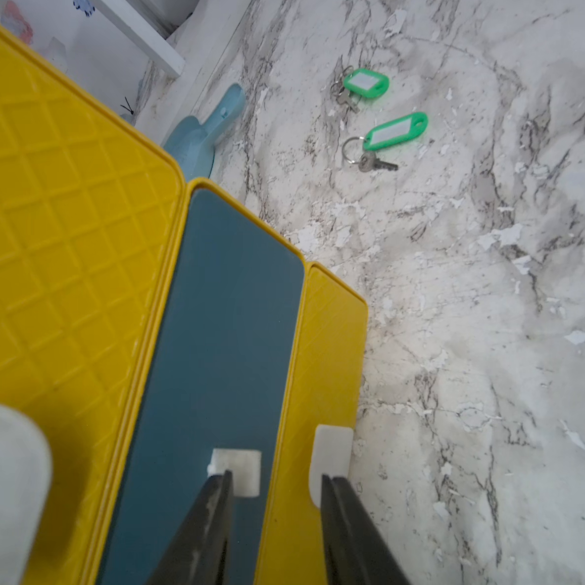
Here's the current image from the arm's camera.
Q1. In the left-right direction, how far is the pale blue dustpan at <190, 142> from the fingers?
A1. Left by 0.106 meters

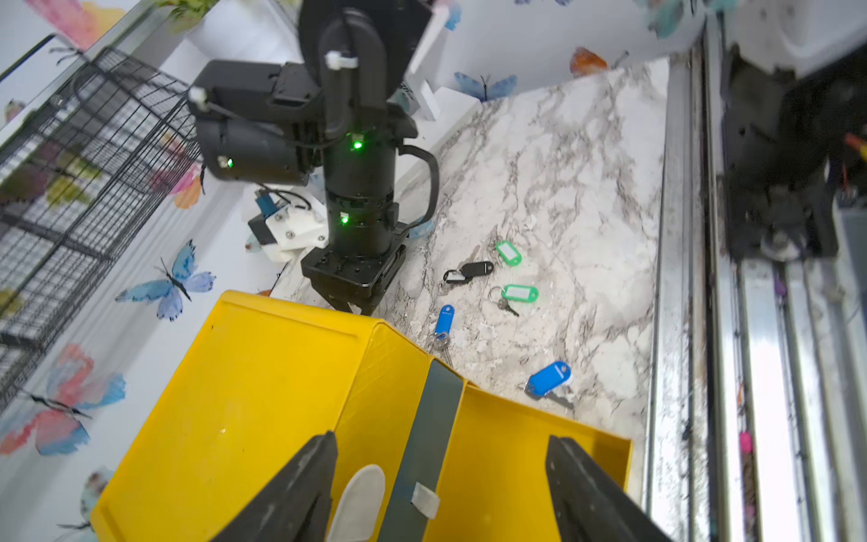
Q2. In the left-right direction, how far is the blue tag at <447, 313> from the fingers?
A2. Right by 0.014 meters

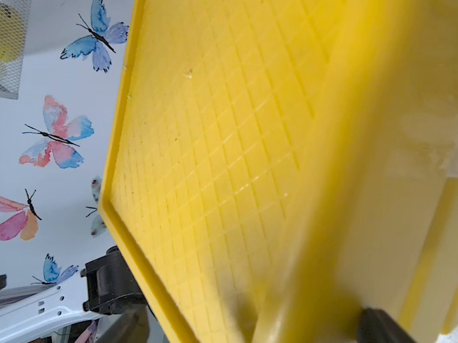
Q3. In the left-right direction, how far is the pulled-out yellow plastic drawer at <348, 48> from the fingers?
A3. Right by 0.023 meters

